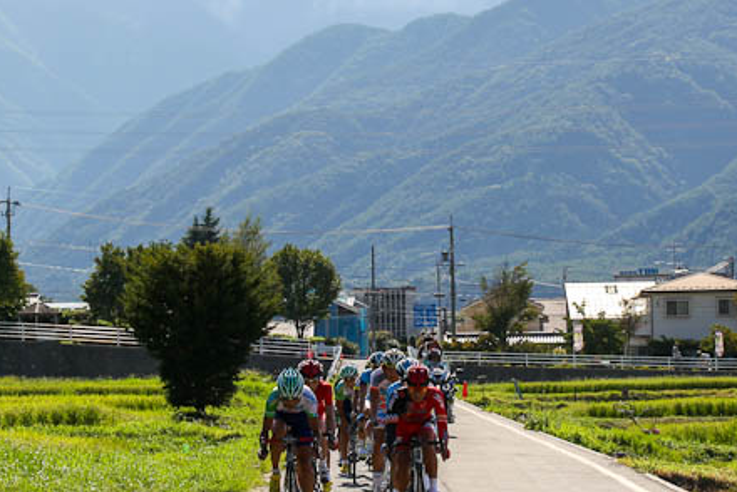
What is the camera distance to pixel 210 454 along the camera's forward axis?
24.4 meters

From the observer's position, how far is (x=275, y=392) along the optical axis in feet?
47.9

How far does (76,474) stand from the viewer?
17534mm

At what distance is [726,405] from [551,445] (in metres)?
19.9

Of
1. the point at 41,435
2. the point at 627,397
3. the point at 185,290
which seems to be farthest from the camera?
the point at 627,397

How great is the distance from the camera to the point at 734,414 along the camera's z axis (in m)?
44.7

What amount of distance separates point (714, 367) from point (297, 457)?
64.5m

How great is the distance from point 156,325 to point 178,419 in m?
4.50

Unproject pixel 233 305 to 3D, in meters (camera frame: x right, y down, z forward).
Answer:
(-3.90, 1.72, 38.76)

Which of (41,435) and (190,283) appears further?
(190,283)

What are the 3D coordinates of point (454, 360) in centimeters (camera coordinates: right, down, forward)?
(505, 671, 7824)

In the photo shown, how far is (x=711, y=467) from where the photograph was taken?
22.9 m

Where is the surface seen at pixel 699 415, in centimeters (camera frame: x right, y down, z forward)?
(1102, 566, 4450)

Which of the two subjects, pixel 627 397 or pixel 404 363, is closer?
pixel 404 363

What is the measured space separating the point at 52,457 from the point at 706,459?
13.5 metres

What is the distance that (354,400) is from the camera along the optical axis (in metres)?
22.0

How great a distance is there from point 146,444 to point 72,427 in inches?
221

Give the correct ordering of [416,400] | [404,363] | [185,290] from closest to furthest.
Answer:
[416,400]
[404,363]
[185,290]

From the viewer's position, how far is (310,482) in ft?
47.1

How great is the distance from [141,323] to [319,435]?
24.9m

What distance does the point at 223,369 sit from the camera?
38.8 meters

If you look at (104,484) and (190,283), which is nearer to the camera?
(104,484)

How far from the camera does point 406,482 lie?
1446 cm
